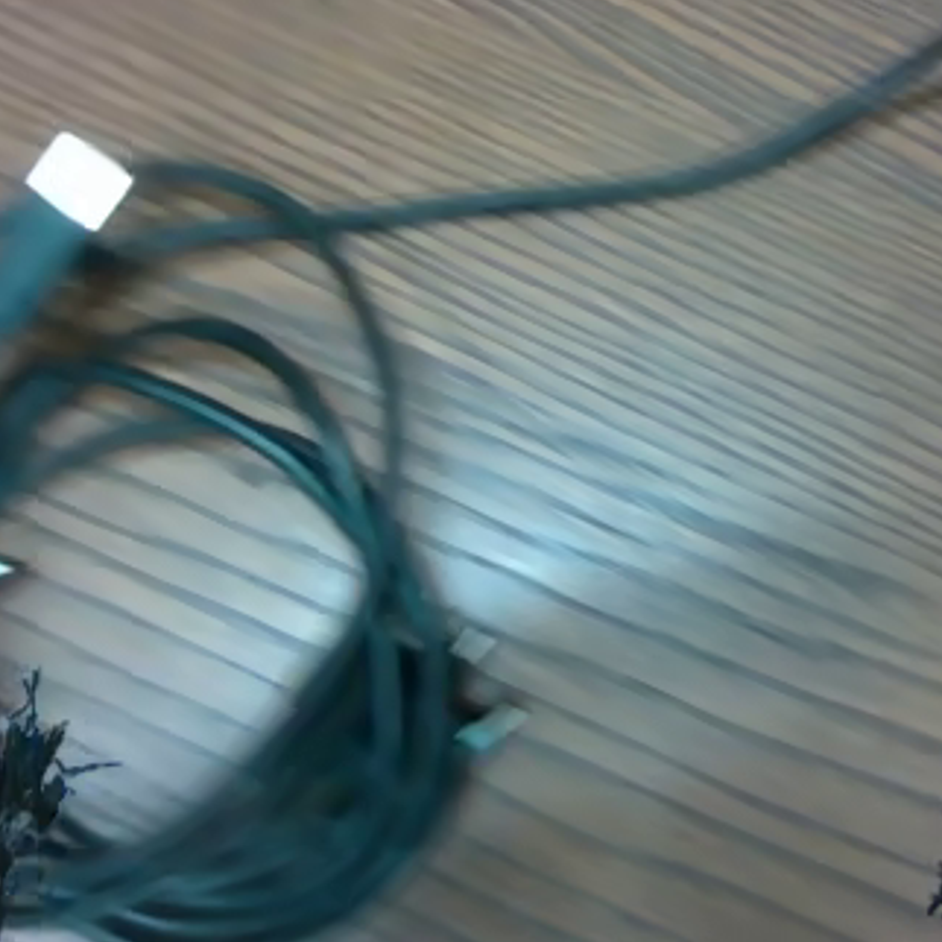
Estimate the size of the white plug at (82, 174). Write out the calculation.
Real span: about 1.7 cm
Endpoints: (56, 210), (100, 151)
Span in the image = sqrt((100 - 56)^2 + (210 - 151)^2) = 74 px
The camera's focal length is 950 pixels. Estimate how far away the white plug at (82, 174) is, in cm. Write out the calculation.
Distance from the camera = focal length * real span / span in the image = 950 * 1.7 / 74 = 21.8 cm
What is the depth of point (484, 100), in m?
0.22
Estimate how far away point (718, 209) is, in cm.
21.3
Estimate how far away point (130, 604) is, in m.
0.20
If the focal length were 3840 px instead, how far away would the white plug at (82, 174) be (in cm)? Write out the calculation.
Distance from the camera = focal length * real span / span in the image = 3840 * 1.7 / 74 = 88.2 cm
